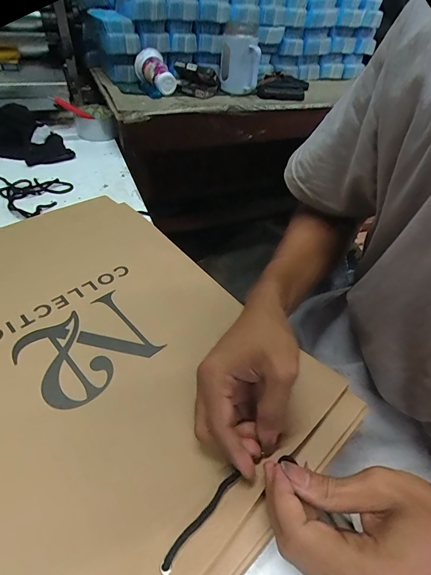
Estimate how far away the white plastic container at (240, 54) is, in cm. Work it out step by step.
Opposite edges: (244, 23), (237, 95)
True size ≈ 16.6 cm
Apparent size = √((244 - 237)² + (95 - 23)²) = 72 px
Focal length ≈ 330 px
Distance = focal length · true size / apparent size = 330 · 16.6 / 72 = 76.1 cm
